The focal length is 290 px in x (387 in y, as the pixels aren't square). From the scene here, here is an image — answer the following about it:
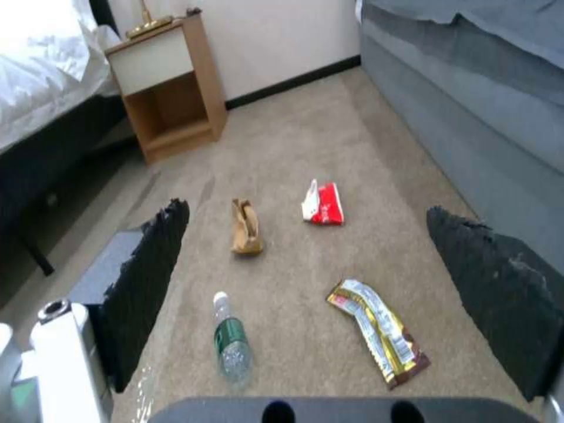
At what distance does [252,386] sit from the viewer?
51.0 cm

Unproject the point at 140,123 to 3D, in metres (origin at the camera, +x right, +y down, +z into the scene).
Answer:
(-0.741, -0.349, 1.486)

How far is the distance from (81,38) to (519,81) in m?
1.36

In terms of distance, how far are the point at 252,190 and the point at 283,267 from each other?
360 millimetres

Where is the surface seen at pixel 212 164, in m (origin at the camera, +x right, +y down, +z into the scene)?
(-0.308, -0.157, 1.265)

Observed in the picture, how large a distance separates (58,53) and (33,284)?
25.11 inches

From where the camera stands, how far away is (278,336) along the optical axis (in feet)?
1.85

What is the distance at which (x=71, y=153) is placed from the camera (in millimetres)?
1145

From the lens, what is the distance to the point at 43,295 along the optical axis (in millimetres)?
909

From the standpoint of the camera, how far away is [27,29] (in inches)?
40.29

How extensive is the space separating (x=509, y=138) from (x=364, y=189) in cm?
38.2

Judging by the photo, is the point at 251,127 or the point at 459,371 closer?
the point at 459,371

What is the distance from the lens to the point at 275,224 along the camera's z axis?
2.713ft

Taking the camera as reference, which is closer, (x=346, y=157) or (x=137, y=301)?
(x=137, y=301)

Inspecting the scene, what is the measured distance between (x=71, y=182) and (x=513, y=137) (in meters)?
2.03

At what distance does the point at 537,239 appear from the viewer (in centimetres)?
44.9

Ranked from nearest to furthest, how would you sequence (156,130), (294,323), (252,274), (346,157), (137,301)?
(137,301) → (294,323) → (252,274) → (346,157) → (156,130)

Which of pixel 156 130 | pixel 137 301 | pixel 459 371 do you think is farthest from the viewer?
pixel 156 130

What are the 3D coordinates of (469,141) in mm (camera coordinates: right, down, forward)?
(394, -111, 597)

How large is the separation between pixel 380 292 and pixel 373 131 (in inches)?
24.22

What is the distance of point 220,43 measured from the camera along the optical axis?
1.65m

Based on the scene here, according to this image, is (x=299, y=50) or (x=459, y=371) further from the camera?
(x=299, y=50)

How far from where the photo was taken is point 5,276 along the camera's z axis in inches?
42.12
